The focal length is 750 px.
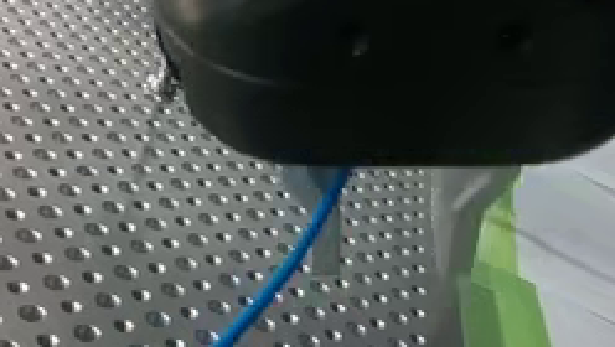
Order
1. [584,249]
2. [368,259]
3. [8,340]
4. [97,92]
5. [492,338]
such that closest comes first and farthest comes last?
[8,340] → [492,338] → [368,259] → [97,92] → [584,249]

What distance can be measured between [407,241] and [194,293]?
0.476ft

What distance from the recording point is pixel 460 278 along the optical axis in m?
0.396

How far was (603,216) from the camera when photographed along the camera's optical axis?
1.905 feet

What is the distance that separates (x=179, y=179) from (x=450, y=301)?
0.149m

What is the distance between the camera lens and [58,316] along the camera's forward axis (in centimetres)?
27.0

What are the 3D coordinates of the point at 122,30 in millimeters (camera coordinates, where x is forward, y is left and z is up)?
(514, 122, 94)

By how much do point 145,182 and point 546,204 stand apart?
31.0cm

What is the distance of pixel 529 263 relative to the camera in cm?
44.7

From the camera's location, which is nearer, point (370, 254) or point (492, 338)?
point (492, 338)

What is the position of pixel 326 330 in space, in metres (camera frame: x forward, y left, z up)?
(0.319, -0.008, -0.068)

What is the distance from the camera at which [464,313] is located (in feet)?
1.215

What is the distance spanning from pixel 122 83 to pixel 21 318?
0.213 meters

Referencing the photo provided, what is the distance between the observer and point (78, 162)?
1.182ft

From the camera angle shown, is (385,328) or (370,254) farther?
(370,254)

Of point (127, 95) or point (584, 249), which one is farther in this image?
point (584, 249)

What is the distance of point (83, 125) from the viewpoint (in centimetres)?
39.4

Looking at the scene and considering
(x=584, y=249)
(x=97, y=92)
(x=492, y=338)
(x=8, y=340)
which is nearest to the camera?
(x=8, y=340)

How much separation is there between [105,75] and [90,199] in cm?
13.1

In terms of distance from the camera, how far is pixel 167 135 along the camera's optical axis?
415 mm

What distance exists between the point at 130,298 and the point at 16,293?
0.041 meters

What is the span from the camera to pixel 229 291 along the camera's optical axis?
1.043 feet

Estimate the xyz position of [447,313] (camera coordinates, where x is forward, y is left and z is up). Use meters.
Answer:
(0.365, -0.069, -0.069)
